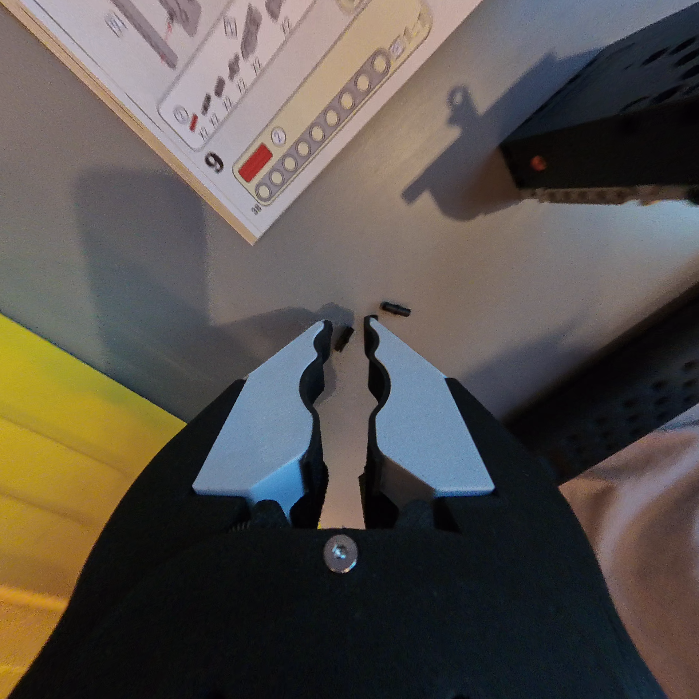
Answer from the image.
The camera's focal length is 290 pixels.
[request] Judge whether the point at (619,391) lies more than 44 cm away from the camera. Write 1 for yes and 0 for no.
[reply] 0
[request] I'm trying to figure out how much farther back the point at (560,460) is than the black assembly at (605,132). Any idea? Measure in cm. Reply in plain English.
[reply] The depth of the point at (560,460) minus the depth of the black assembly at (605,132) comes out to 13.8 cm.
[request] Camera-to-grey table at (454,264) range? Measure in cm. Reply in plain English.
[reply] The distance from the camera to the grey table at (454,264) is 16.4 cm.
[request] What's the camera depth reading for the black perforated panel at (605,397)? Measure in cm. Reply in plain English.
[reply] The camera sees the black perforated panel at (605,397) at a depth of 20.4 cm.
